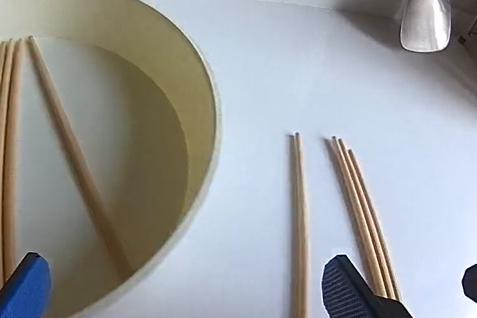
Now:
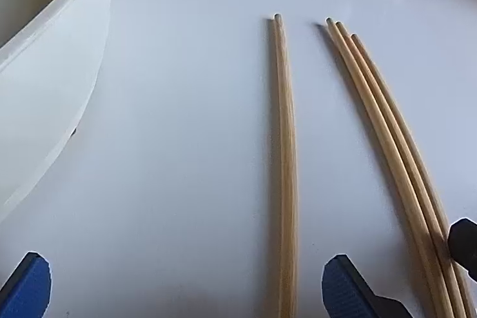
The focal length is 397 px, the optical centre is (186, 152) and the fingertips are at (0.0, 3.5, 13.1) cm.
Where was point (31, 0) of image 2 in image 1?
[116, 99]
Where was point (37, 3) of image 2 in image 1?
[123, 103]
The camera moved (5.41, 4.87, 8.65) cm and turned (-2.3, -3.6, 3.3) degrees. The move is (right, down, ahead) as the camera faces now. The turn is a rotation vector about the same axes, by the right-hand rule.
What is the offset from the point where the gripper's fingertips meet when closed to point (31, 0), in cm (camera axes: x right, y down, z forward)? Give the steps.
Same point in image 1: (116, 99)
Lens distortion: too large to triangulate
Depth by eye: about 19.3 cm
Right of the camera: about -8.5 cm
Down from the camera: about -8.3 cm
Offset = (right, down, depth) - fingertips = (-8.5, -8.3, 19.3) - (0.0, 3.5, 13.1) = (-8.5, -11.8, 6.2) cm
Between the fingers? no
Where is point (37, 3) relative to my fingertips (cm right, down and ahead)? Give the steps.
Same point in image 1: (123, 103)
Lens distortion: too large to triangulate
Depth by eye: about 19.1 cm
Right of the camera: about -8.0 cm
Down from the camera: about -8.0 cm
Offset = (right, down, depth) - fingertips = (-8.0, -8.0, 19.1) - (0.0, 3.5, 13.1) = (-8.0, -11.5, 6.0) cm
Between the fingers? no
